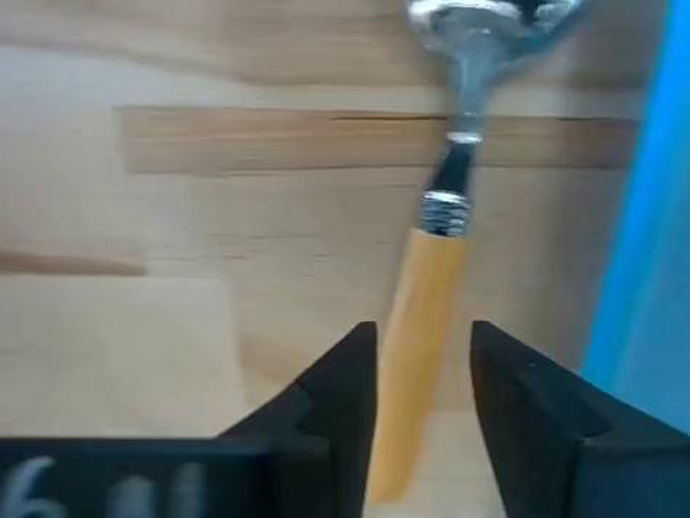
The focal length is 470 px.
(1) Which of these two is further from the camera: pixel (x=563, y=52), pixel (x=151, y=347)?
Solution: pixel (x=151, y=347)
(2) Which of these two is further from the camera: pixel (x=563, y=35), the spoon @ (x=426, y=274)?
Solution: the spoon @ (x=426, y=274)
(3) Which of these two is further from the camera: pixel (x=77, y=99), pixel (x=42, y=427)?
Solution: pixel (x=42, y=427)
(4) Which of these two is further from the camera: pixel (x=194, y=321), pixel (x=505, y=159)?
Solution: pixel (x=194, y=321)
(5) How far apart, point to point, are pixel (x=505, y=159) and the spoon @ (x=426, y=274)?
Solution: around 3.5 centimetres
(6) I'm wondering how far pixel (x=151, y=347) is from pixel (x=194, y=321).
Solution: around 1.7 centimetres
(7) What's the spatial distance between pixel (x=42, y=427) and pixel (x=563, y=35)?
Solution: around 18.8 centimetres
